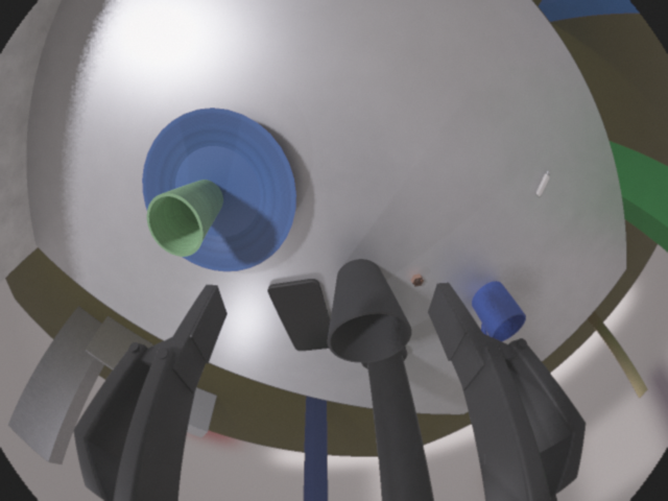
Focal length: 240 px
### Could you check if point (402, 344) is closer to the camera than 20cm?
no

### camera to the cup at (368, 330) longer than camera to the plate at (239, 179)?
yes

### What's the depth to the mug at (497, 311)?
30.4cm

